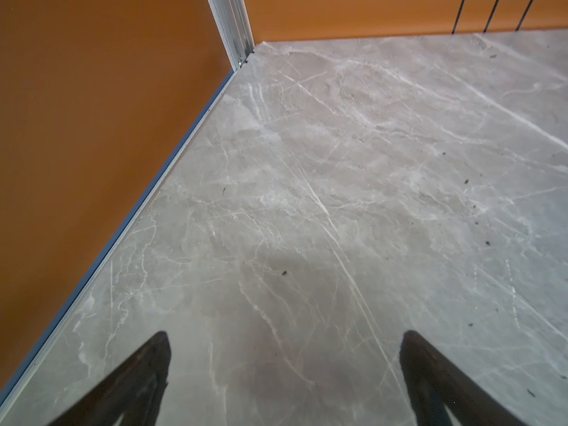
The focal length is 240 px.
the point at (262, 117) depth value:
29.5 centimeters
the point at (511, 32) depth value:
28.1 centimeters
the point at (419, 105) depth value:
25.0 centimeters
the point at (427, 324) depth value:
15.0 centimeters
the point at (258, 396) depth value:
15.0 centimeters
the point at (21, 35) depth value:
19.6 centimeters
